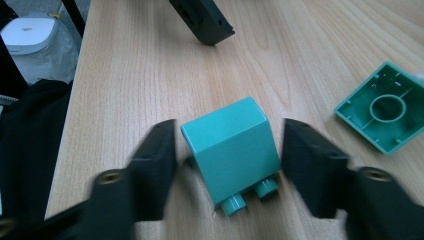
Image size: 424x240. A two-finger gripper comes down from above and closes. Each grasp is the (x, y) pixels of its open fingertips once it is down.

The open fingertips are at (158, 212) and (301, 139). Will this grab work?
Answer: Yes

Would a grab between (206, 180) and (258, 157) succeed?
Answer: No

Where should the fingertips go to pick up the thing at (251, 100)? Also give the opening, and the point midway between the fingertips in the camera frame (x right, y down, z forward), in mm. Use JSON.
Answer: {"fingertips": [[176, 195], [283, 142]], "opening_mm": 55, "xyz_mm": [10, 21, 98]}

